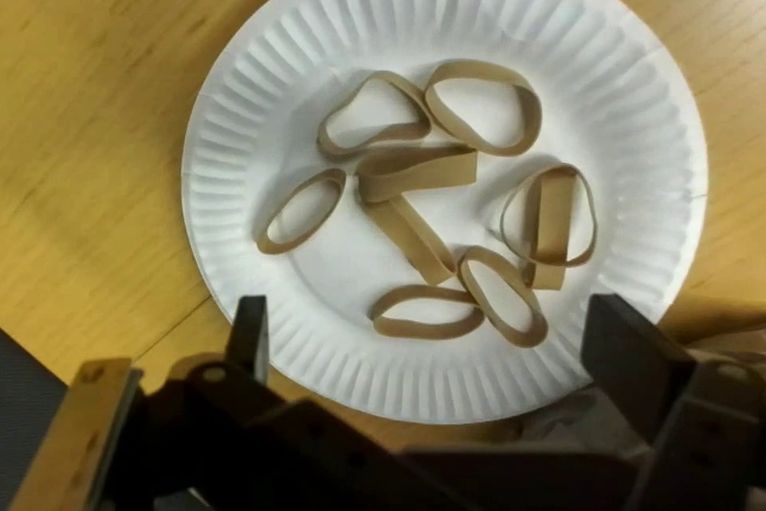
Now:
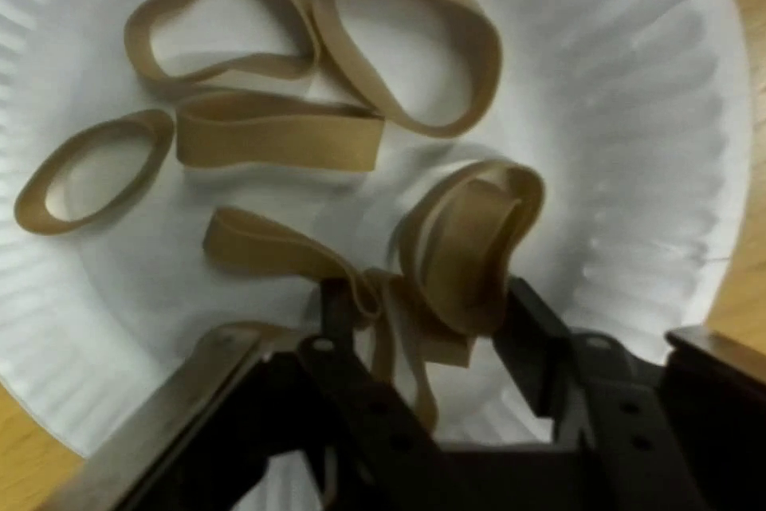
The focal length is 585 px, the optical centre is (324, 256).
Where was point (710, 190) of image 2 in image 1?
[684, 157]
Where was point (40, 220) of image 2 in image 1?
[266, 246]
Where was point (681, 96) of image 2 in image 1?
[654, 107]
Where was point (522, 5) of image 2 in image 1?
[548, 72]
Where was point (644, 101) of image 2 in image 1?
[632, 113]
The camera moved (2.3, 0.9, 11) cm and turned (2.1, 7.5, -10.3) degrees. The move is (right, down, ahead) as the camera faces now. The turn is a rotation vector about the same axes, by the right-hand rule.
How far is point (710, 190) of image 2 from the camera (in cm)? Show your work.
In image 1: (684, 157)
Lens distortion: small
Without the rotation = (684, 157) rotated by (-2.1, -7.5, 10.3) degrees = (594, 239)
Shift in x = 594 - 710 = -116 px
Pixels from centre = 594 - 324 = 270 px
Depth = (focal length × move right - pixels from centre × move ahead) / shift = (585 × 2.3 - 270 × 11) / (-116) = (1345.5 - 2970) / (-116) = -1624.5 / (-116) = 14.0 cm
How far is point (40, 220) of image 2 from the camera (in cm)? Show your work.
In image 1: (266, 246)
Lens distortion: small
Without the rotation = (266, 246) rotated by (-2.1, -7.5, 10.3) degrees = (189, 250)
Shift in x = 189 - 40 = 149 px
Pixels from centre = 189 - 324 = -135 px
Depth = (focal length × move right - pixels from centre × move ahead) / shift = (585 × 2.3 - (-135) × 11) / 149 = (1345.5 - (-1485)) / 149 = 2830.5 / 149 = 19.0 cm
